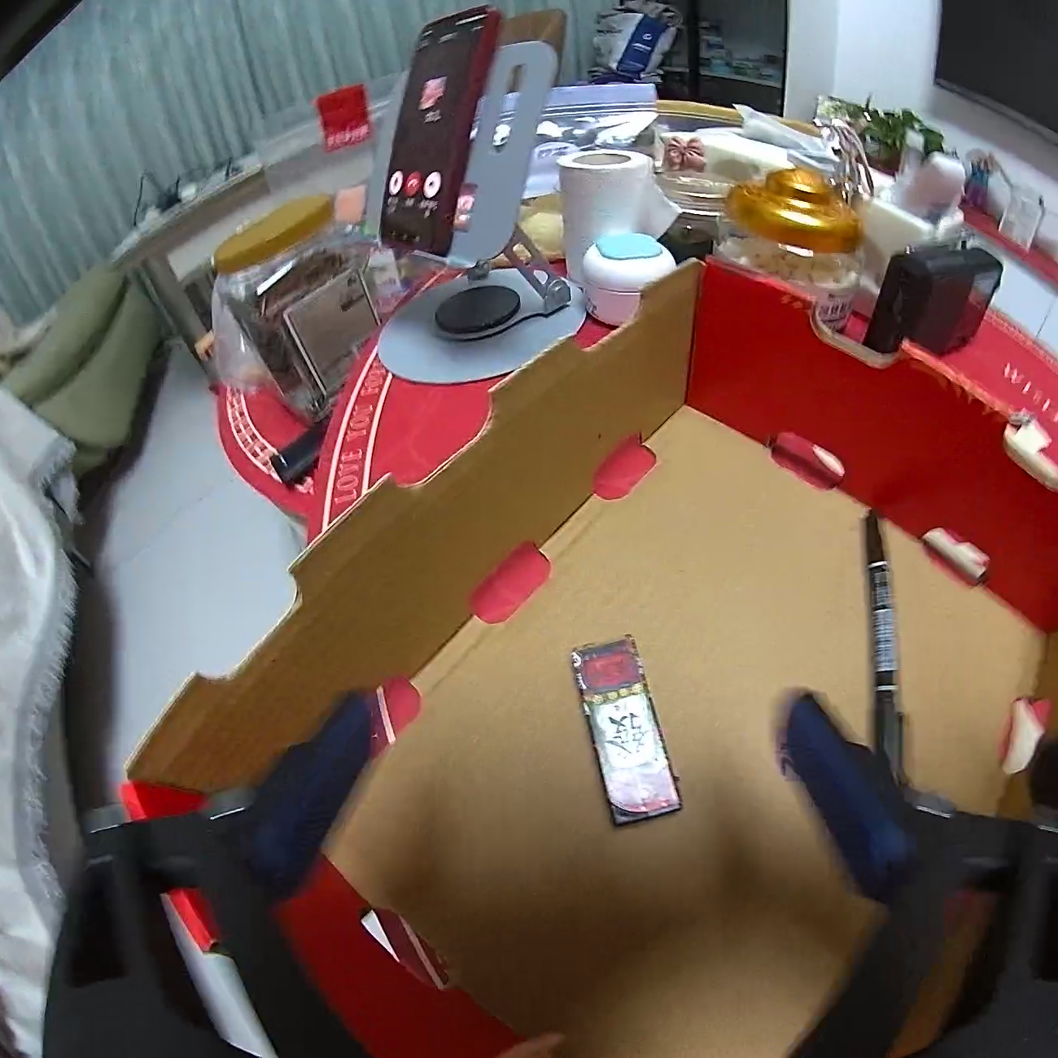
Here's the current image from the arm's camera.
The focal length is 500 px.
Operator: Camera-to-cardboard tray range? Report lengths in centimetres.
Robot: 15.9 cm.
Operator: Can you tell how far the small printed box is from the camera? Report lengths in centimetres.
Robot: 16.3 cm.
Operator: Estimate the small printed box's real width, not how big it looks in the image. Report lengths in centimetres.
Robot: 2.4 cm.
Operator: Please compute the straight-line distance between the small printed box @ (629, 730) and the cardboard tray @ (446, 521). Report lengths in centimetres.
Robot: 9.3 cm.
